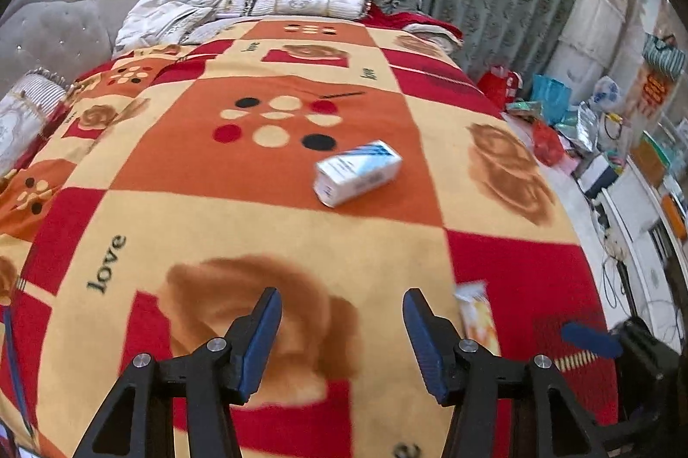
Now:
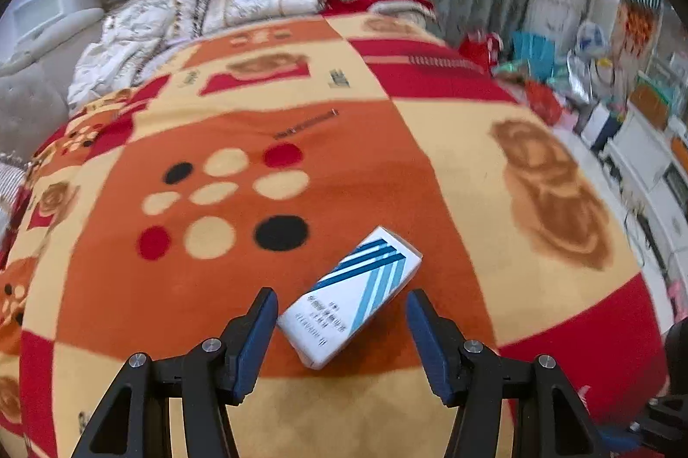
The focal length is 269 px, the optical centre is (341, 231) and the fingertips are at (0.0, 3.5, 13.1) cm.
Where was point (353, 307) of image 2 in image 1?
[360, 166]
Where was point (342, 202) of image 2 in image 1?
[359, 135]
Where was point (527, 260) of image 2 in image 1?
[473, 194]
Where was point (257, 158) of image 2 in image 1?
[307, 105]
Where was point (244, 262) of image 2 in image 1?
[295, 151]
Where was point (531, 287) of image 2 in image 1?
[474, 208]
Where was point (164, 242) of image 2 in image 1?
[235, 134]
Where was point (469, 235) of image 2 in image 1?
[435, 169]
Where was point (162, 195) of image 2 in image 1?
[234, 111]
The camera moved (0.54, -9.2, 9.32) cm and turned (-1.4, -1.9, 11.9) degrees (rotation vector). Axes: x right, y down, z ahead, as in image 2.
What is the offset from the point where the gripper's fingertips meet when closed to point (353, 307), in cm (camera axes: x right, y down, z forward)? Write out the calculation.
Same point in image 1: (360, 166)
Lens distortion: small
With the camera's turn undone = (360, 166) rotated by (1.4, 1.9, -11.9) degrees = (354, 155)
Parallax in y = 155 − 307 = -152 px
Pixels from centre = 155 − 231 = -76 px
Depth = (focal length × move down − pixels from centre × move ahead) ÷ parallax = (269 × (-9.2) − (-76) × 9.32) ÷ (-152) = (-2474.8 − (-708.32)) ÷ (-152) = -1766.48 ÷ (-152) = 11.6 cm
Right of the camera = (x − centre x) × depth ÷ focal length = (353 − 341) × 11.6 ÷ 269 = 0.5 cm
Down from the camera = (y − centre y) × depth ÷ focal length = (307 − 231) × 11.6 ÷ 269 = 3.3 cm
Offset = (right, down, depth) − fingertips = (0.5, 3.3, 11.6) − (0.0, 3.5, 13.1) = (0.5, -0.2, -1.5) cm
Between the fingers? yes
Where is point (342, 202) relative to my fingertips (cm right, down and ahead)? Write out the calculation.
Same point in image 1: (359, 135)
Lens distortion: too large to triangulate
Estimated depth ≈ 18.0 cm
Right of the camera = (x − centre x) × depth ÷ focal length = (342 − 341) × 18.0 ÷ 269 = 0.1 cm
Down from the camera = (y − centre y) × depth ÷ focal length = (202 − 231) × 18.0 ÷ 269 = -1.9 cm
Offset = (right, down, depth) − fingertips = (0.1, -1.9, 18.0) − (0.0, 3.5, 13.1) = (0.1, -5.4, 4.9) cm
Between the fingers? no
